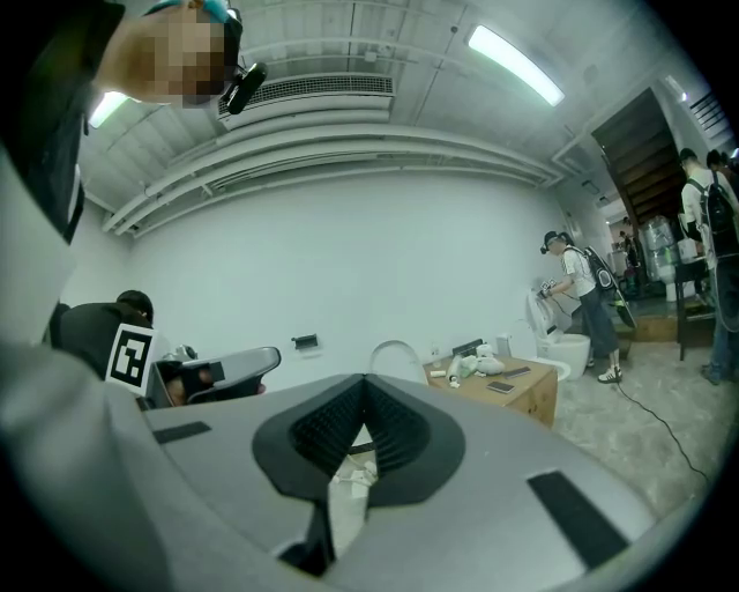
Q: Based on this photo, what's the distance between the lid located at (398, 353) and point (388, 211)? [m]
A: 1.20 m
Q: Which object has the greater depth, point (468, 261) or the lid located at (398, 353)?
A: Point (468, 261) is further away.
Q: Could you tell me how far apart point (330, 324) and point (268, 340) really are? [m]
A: 0.51 m or so.
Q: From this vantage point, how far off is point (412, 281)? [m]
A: About 1.41 m from the camera.
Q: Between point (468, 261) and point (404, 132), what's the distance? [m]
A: It comes to 1.27 m.
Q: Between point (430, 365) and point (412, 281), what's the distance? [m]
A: Roughly 0.70 m.
